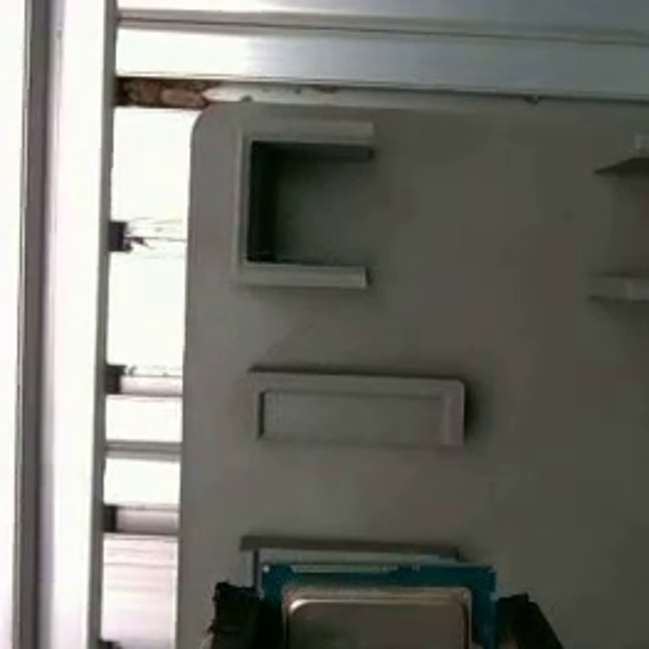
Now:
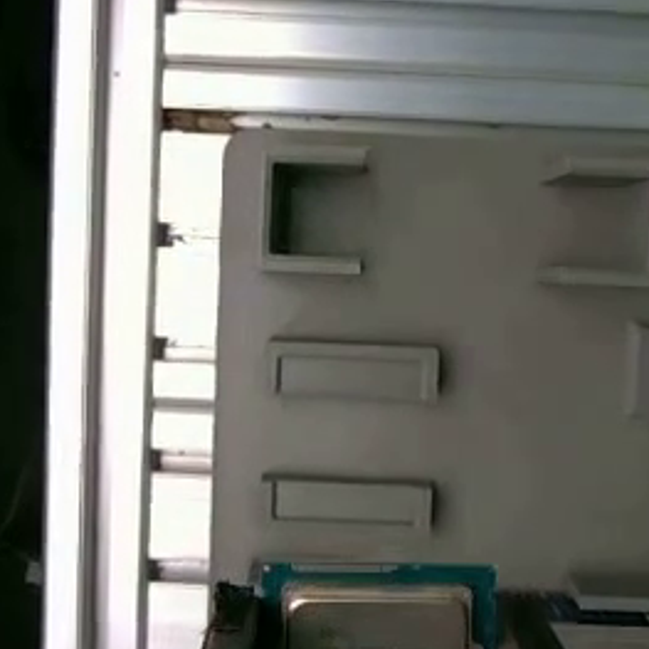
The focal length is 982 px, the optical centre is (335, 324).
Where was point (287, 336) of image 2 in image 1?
[272, 365]
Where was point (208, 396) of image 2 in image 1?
[174, 438]
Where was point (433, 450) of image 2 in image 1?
[456, 507]
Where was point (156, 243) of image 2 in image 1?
[109, 246]
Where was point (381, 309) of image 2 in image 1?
[390, 330]
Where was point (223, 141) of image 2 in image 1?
[191, 118]
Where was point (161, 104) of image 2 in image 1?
[115, 72]
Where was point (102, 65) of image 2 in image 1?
[39, 23]
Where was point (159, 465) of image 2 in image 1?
[113, 523]
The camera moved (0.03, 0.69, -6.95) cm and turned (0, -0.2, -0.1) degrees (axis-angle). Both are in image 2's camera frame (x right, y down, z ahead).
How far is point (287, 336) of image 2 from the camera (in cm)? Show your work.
In image 1: (272, 365)
Lens distortion: small
Corrected for the turn = (272, 365) rotated by (0, 0.2, 0.1) degrees = (275, 365)
Disparity in y = 365 - 336 = 29 px
Pixels from centre = 365 - 324 = 41 px
Depth = (focal length · move down - pixels from centre · move ahead) / disparity = (982 · 0.69 - 41 · (-6.95)) / 29 = (677.58 - (-284.95)) / 29 = 962.53 / 29 = 33.2 cm
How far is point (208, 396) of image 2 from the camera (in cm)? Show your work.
In image 1: (174, 438)
Lens distortion: small
Corrected for the turn = (174, 438) rotated by (0, 0.2, 0.1) degrees = (177, 438)
Disparity in y = 438 - 396 = 42 px
Pixels from centre = 438 - 324 = 114 px
Depth = (focal length · move down - pixels from centre · move ahead) / disparity = (982 · 0.69 - 114 · (-6.95)) / 42 = (677.58 - (-792.3)) / 42 = 1469.88 / 42 = 35.0 cm
